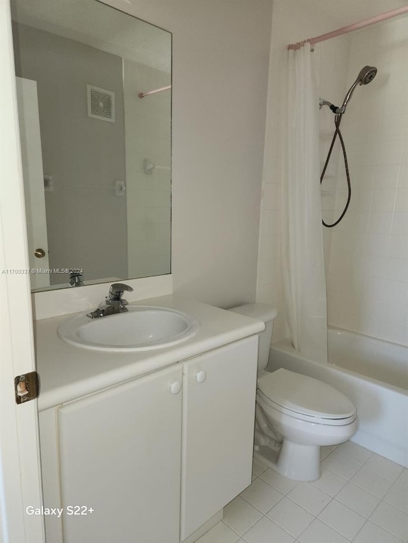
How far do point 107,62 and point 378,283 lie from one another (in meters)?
2.05

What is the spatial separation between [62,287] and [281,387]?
3.54ft

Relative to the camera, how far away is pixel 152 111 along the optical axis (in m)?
1.46

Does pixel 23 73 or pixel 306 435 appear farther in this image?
pixel 306 435

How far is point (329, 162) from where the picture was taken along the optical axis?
2.37m

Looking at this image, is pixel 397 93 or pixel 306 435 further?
pixel 397 93

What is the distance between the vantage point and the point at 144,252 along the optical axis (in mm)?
1532

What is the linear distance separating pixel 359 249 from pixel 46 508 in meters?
2.28

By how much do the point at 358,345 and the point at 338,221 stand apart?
0.86 m

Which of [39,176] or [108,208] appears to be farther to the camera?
[108,208]

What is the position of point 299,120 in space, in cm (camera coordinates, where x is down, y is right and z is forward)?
(-78, 50, 183)

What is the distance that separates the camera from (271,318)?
1.79 meters

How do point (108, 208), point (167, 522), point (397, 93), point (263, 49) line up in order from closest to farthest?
point (167, 522)
point (108, 208)
point (263, 49)
point (397, 93)

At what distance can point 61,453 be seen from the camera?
0.81m

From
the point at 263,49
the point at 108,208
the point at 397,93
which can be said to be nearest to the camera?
the point at 108,208

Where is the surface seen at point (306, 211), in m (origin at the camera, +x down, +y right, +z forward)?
(-0.32, 0.55, 1.88)

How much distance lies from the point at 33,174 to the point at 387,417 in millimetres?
1906

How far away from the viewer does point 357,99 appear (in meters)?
2.37

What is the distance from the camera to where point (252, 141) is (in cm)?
186

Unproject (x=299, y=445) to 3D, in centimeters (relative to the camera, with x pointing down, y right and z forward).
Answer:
(81, 44, 165)

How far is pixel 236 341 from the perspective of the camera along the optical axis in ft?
3.98

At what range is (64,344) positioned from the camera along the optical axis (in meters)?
1.02

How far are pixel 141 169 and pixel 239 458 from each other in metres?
1.21
